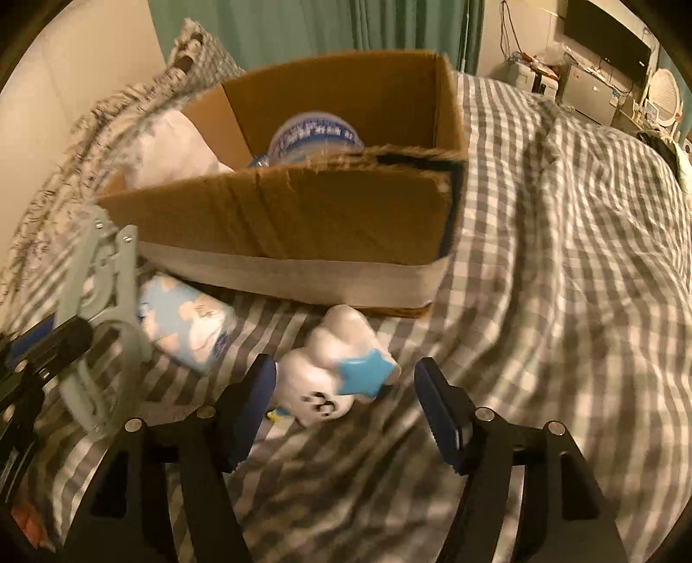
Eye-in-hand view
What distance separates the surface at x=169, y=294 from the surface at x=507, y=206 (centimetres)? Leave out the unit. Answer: 27.2
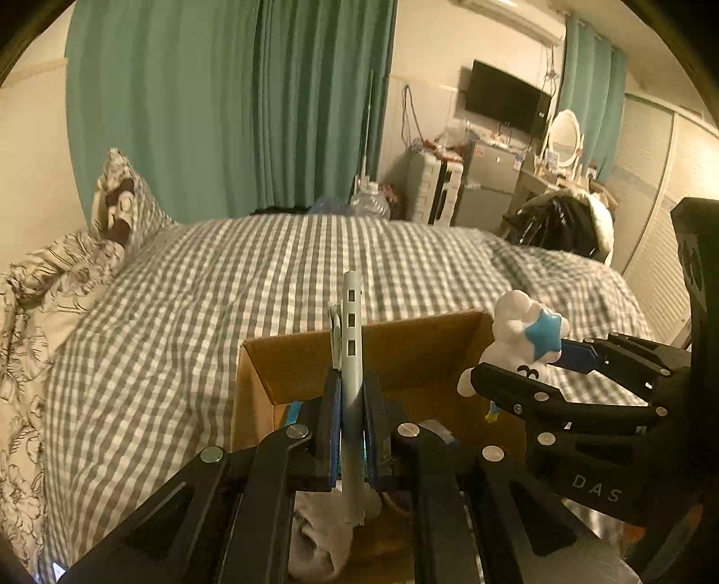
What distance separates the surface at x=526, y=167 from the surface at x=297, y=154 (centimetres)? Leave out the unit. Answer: 177.8
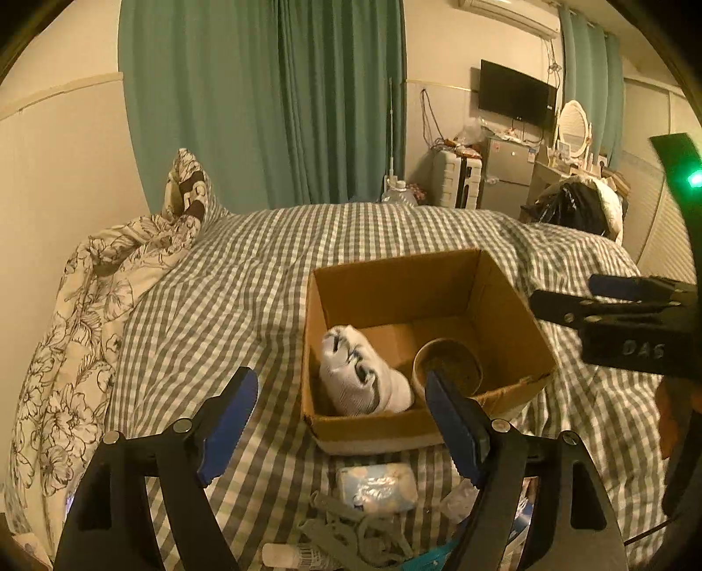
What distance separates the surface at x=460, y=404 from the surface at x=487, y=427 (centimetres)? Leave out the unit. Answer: 1.4
